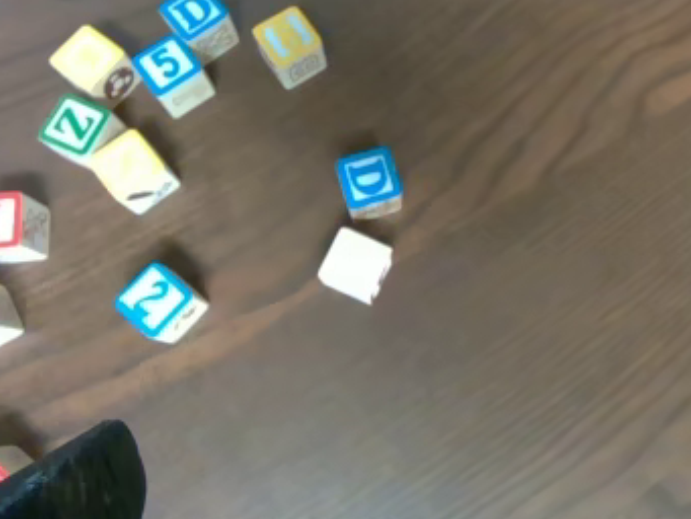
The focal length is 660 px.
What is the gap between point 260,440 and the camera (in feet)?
1.22

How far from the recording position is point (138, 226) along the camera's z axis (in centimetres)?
40.4

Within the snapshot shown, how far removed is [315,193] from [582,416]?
20.3cm

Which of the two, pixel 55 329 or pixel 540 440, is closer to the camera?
pixel 540 440

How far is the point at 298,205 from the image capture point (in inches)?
15.79

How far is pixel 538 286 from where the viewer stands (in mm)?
380

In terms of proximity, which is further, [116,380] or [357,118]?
[357,118]

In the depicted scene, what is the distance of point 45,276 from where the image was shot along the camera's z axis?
0.40 metres

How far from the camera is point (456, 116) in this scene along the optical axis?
410mm

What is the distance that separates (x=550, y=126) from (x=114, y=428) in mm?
363

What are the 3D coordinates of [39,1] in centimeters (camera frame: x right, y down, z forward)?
(-19.0, -16.4, 44.4)

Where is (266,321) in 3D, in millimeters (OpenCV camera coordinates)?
(-42, 34, 386)

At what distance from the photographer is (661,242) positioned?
15.00 inches

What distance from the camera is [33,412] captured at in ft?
1.26

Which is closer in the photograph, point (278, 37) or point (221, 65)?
point (278, 37)

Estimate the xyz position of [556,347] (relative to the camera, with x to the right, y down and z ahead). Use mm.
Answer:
(123, 52, 371)

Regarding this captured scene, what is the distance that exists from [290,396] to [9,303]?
161 mm

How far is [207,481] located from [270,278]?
11.2cm

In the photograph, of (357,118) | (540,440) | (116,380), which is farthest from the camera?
(357,118)

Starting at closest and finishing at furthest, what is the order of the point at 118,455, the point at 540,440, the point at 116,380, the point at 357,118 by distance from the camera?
1. the point at 118,455
2. the point at 540,440
3. the point at 116,380
4. the point at 357,118

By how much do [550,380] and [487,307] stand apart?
0.06 m

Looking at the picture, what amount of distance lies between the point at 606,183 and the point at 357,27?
191 mm

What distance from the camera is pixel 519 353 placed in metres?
0.37
